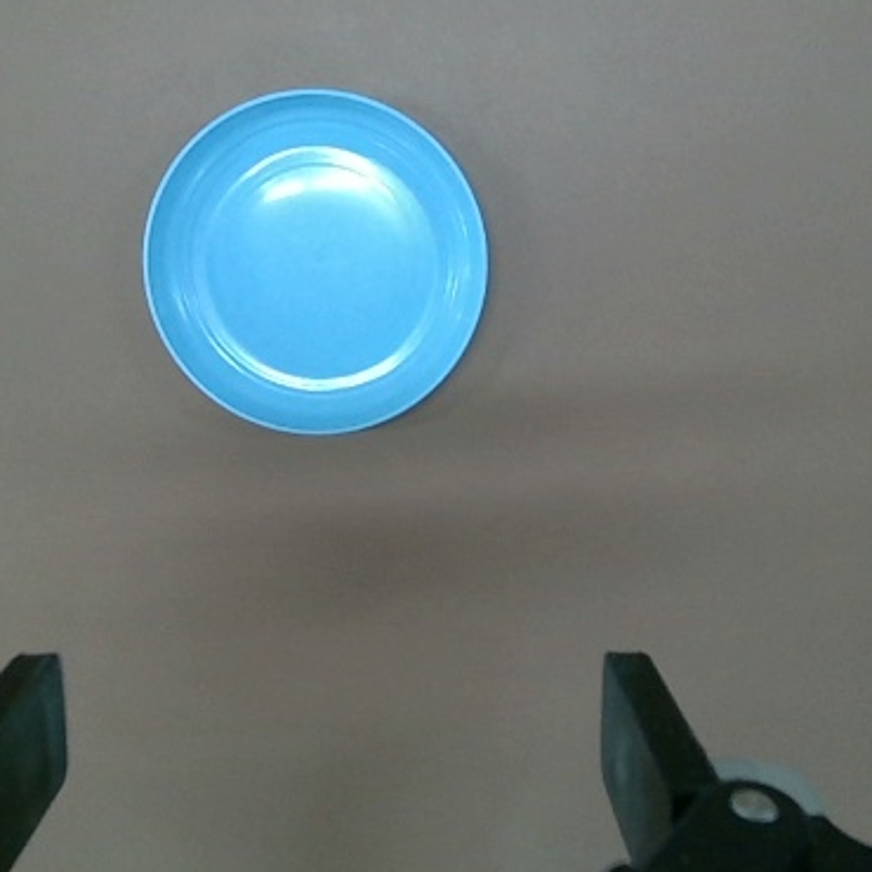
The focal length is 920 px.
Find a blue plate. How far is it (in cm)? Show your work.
Location: (316, 236)
Opposite edges: (144, 261), (486, 261)
Size in the image = 486 - 144 = 342 px
True size ~ 19.6 cm
Depth = focal length * true size / size in the image = 920 * 19.6 / 342 = 52.7 cm
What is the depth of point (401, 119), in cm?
50.9
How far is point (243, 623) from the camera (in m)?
0.58
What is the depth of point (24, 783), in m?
0.14
